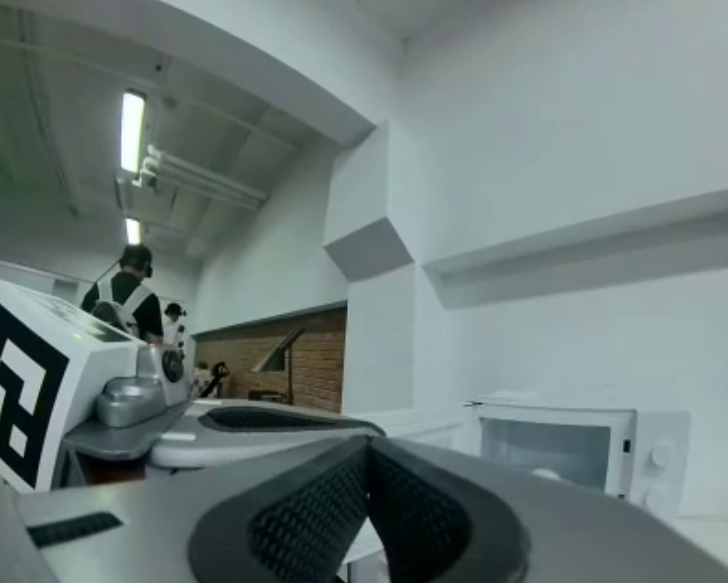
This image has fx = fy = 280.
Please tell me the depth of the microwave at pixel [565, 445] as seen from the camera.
Roughly 51.8 centimetres.
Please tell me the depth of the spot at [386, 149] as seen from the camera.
Roughly 109.2 centimetres.
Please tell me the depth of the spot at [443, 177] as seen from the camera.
Roughly 106.0 centimetres.
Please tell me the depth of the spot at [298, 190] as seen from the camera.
Roughly 235.1 centimetres.
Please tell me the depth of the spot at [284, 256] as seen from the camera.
Roughly 224.0 centimetres.
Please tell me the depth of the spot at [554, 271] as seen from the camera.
Roughly 80.8 centimetres.
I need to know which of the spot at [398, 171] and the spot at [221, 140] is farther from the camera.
The spot at [221, 140] is the farther one.
